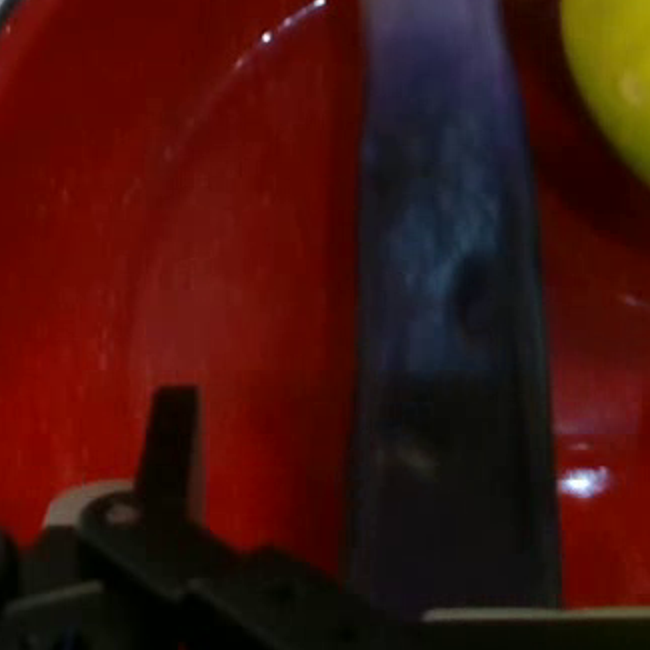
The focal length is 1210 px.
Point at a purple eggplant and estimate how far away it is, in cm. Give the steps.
Location: (443, 333)
Opposite edges: (359, 197), (533, 190)
Span in pixels = √((533 − 359)² + (197 − 190)²) = 174 px
Actual span ≈ 3.0 cm
Distance = focal length × actual span ÷ span in pixels = 1210 × 3.0 ÷ 174 = 20.9 cm
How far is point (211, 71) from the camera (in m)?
0.25
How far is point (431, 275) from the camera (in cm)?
20.3
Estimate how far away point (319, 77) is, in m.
0.25
